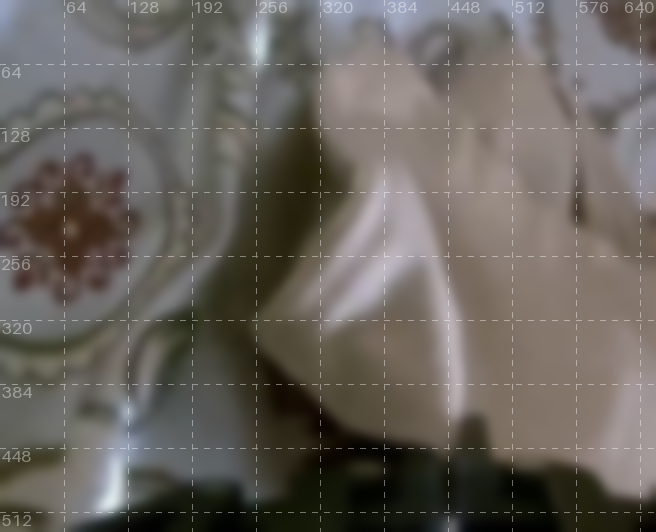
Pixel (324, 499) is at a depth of 9.2 centimetres.
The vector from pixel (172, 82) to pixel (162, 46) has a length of 1.5 centimetres.
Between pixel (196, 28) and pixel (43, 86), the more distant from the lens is pixel (196, 28).
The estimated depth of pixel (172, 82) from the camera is 20.4 centimetres.
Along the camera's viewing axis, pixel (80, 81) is 18.4 centimetres out.
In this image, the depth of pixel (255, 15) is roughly 22.3 centimetres.
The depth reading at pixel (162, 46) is 20.9 centimetres.
